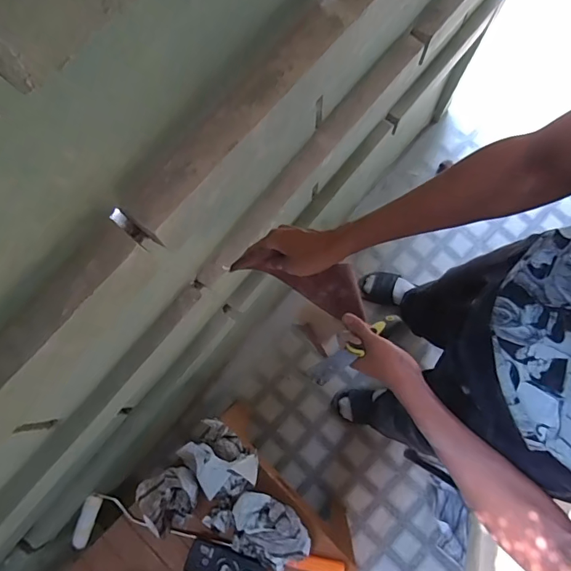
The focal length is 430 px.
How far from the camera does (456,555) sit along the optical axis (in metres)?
1.311

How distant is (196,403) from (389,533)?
753 millimetres

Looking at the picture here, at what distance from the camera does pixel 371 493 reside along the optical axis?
1.406 metres

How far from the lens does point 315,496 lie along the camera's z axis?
55.67 inches

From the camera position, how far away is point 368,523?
1.378 meters

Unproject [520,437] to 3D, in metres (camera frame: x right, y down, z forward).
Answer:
(0.254, 0.164, 0.458)

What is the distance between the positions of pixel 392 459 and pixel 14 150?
141.3cm

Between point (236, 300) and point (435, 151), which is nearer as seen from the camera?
point (236, 300)

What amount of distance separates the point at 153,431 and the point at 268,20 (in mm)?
1286

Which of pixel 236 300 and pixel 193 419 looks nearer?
pixel 236 300

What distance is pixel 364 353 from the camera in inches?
24.18

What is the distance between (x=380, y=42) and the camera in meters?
0.661

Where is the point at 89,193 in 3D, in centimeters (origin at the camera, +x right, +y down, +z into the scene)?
(-17.1, -8.1, 38.2)

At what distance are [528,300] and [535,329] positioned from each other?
36mm

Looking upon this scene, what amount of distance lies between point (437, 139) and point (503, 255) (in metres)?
1.183

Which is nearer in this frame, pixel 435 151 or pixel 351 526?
pixel 351 526

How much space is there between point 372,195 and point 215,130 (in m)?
1.321

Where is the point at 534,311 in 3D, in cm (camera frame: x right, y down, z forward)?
(26.4, 2.8, 44.7)

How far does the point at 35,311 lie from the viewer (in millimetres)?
422

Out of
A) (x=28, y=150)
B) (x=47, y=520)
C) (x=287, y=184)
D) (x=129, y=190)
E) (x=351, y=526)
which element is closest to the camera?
(x=28, y=150)

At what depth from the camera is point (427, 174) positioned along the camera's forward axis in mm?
1667

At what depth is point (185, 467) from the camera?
0.972m

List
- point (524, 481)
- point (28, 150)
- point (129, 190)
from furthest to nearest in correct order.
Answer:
point (524, 481) → point (129, 190) → point (28, 150)
